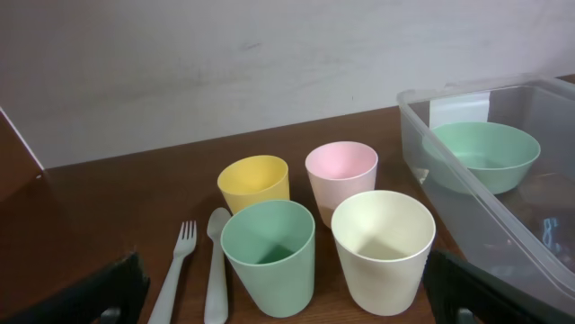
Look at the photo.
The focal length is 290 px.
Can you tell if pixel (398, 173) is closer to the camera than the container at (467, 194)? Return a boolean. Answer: False
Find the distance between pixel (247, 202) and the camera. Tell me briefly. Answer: Roughly 291 mm from the viewpoint.
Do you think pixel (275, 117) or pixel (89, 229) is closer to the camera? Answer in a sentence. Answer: Pixel (89, 229) is the nearer one.
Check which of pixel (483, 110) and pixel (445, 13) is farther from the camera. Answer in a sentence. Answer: Pixel (445, 13) is further.
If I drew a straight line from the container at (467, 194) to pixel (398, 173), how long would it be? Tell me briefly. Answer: Around 161 mm, point to point.
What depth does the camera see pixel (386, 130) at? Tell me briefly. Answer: Maybe 530 mm.
